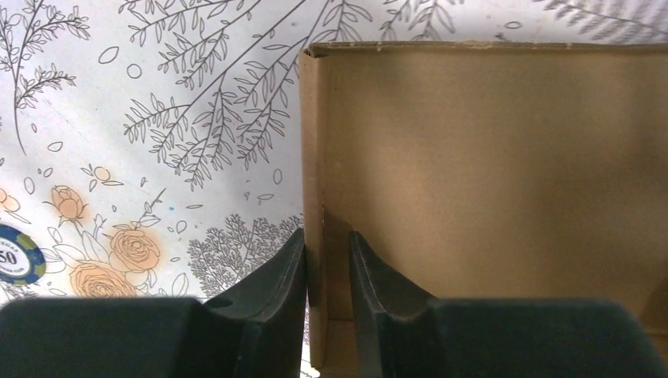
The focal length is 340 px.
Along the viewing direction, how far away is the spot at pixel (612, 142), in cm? I'd estimate 12.9 cm.
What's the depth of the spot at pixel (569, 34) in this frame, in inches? The camera is 4.6 in from the spot at pixel (569, 34).
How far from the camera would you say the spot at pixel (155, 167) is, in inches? It's about 6.2 in away.
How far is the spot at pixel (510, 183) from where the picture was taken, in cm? About 13.8 cm.
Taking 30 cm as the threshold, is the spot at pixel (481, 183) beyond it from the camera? no
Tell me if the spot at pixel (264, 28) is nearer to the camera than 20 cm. yes
